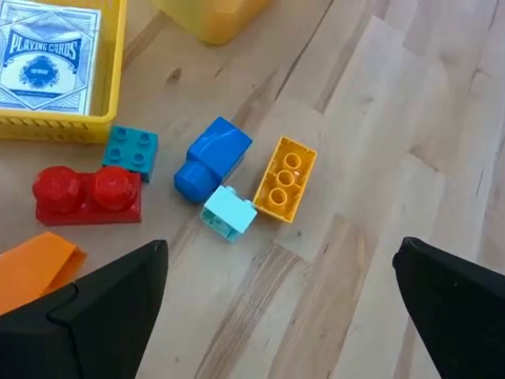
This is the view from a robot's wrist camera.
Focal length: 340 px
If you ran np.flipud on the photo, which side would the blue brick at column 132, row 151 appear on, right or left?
left
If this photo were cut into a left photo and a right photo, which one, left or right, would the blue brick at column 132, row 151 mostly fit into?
left
